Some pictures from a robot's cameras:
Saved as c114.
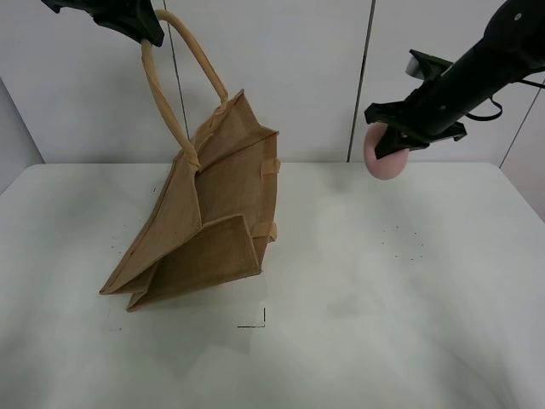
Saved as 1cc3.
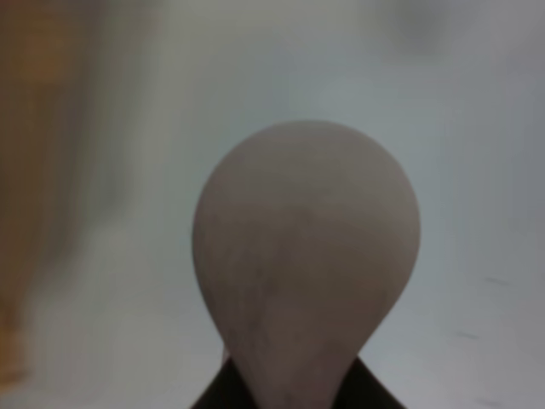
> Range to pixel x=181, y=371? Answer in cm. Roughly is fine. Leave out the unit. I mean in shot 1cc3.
34
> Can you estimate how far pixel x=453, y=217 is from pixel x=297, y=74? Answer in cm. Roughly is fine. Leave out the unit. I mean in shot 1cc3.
13
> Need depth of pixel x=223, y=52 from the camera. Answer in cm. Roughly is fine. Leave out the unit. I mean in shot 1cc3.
35
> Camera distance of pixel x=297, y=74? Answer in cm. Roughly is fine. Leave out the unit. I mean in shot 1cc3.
33
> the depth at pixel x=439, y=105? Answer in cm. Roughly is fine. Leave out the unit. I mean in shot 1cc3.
31
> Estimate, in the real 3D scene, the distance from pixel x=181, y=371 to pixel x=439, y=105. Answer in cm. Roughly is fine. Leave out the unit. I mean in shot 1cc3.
23
